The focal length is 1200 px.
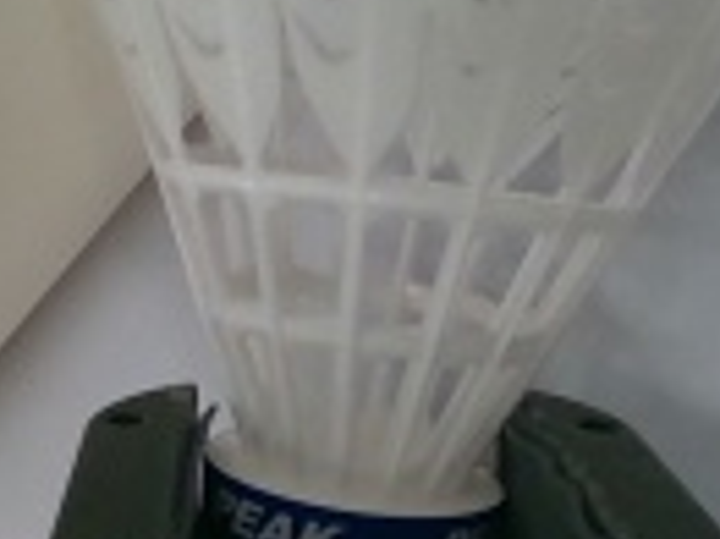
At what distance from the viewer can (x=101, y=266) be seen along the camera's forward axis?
0.476 ft

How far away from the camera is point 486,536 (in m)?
0.089

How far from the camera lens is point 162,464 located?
84mm

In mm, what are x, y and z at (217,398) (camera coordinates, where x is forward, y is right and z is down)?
(120, -15, 13)

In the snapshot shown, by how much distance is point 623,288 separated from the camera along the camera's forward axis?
0.392 feet

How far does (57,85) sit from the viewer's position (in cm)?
10.8

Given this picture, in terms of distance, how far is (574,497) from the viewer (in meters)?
0.082

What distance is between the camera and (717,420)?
4.39 inches

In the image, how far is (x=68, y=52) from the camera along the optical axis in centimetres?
10.4

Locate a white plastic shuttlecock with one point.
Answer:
[414, 151]
